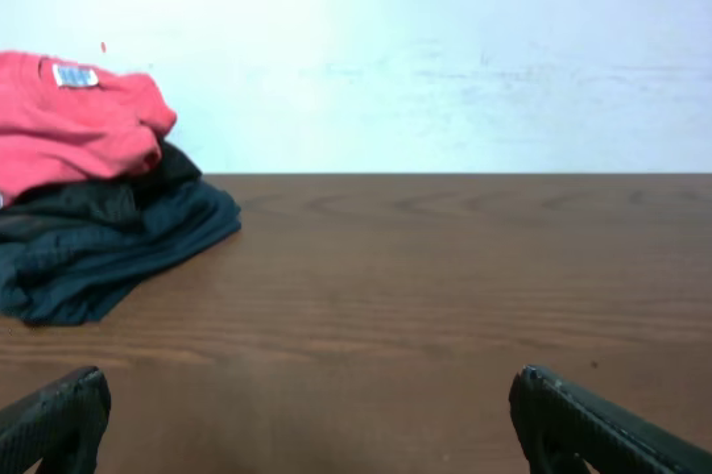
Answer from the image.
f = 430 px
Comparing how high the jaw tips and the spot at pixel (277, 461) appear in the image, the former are higher.
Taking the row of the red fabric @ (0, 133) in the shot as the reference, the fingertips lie below it.
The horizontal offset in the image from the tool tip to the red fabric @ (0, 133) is 25.7 centimeters to the left.
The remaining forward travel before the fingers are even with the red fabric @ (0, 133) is 27.9 centimeters.
